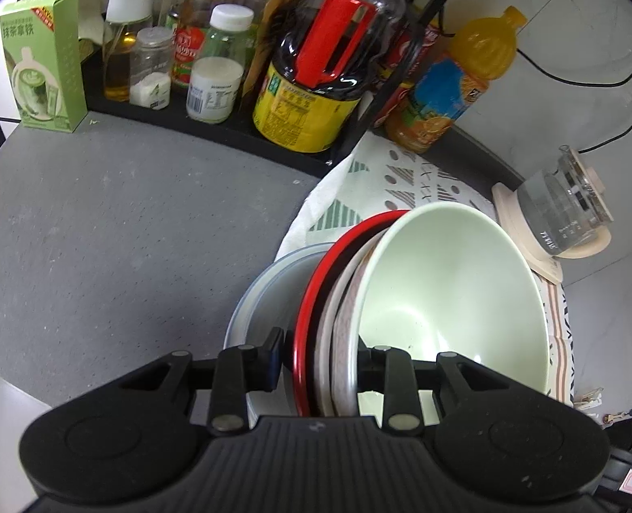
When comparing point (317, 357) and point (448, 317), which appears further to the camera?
point (448, 317)

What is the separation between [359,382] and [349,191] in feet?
0.87

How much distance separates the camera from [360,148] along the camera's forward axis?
0.38 m

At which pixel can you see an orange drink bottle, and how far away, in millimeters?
(452, 86), 313 millimeters

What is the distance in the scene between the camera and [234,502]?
0.04m

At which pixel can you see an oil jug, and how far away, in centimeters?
(315, 86), 23.4 centimeters

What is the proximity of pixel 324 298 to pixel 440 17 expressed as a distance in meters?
0.34

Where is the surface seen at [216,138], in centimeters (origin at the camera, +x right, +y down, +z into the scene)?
(-10.7, -12.8, 29.5)

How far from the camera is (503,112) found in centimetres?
40.8

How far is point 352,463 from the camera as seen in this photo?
4.7 centimetres

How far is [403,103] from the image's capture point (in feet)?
1.24

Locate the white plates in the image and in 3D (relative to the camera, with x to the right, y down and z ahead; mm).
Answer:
[266, 292], at (-35, 25, 209)

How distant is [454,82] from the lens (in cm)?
30.8

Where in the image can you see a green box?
(44, 74)

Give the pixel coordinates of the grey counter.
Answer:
[117,235]

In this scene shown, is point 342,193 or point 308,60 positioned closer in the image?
point 308,60

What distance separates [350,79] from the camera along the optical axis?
0.24 meters

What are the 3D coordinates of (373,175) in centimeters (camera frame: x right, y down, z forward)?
(7.2, -10.3, 36.7)

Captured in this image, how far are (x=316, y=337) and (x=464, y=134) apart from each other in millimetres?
504

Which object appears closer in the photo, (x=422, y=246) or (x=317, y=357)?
(x=317, y=357)

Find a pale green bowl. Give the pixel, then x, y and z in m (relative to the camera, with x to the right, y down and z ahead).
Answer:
[452, 284], at (0.092, 0.018, 0.188)

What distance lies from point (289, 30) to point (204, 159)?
0.511ft

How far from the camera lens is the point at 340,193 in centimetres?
33.1
